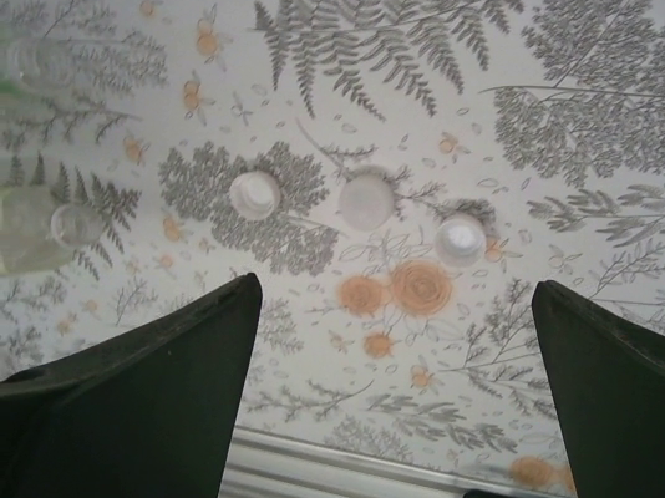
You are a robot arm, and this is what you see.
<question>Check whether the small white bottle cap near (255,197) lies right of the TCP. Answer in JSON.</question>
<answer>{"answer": false}</answer>
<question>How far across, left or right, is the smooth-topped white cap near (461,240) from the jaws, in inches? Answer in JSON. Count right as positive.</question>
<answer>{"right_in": 1.4}</answer>
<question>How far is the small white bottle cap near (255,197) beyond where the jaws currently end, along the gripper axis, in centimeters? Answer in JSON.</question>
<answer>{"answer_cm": 13.5}</answer>
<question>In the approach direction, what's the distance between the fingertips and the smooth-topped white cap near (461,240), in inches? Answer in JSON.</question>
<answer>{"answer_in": 3.7}</answer>
